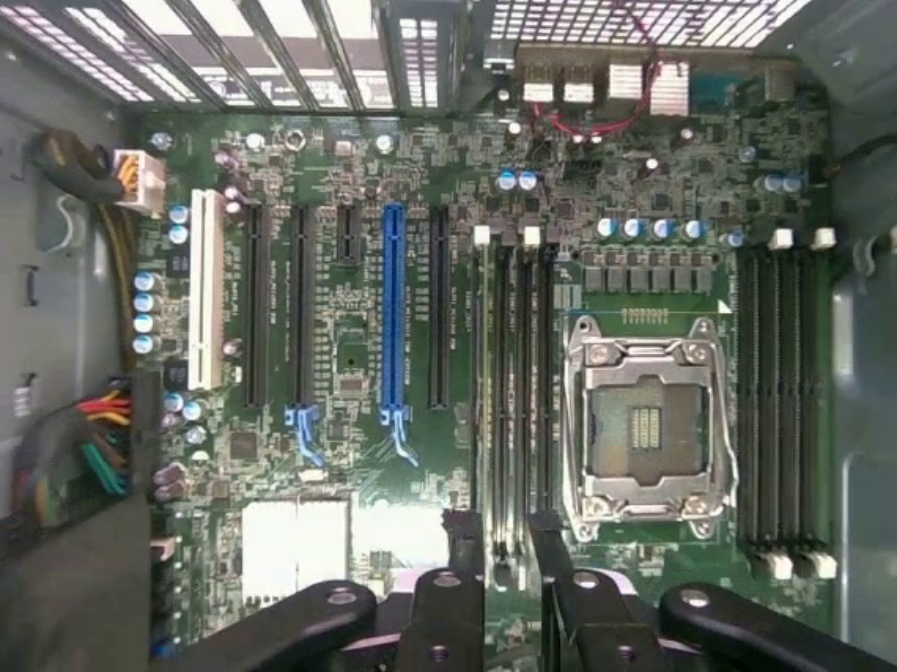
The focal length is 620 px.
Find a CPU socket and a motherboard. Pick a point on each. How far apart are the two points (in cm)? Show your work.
CPU socket: at (649, 452), depth ≈ 28.5 cm
Motherboard: at (504, 317), depth ≈ 28.5 cm
Gap across the image ≈ 9.1 cm
Depth gap = 28.5 - 28.5 = 0.0 cm
Total distance = √(gap across the image² + depth gap²) = √(9.1² + 0.0²) = 9.1 cm
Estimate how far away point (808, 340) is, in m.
0.292
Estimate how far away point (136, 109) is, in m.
0.276
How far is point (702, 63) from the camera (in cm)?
26.7
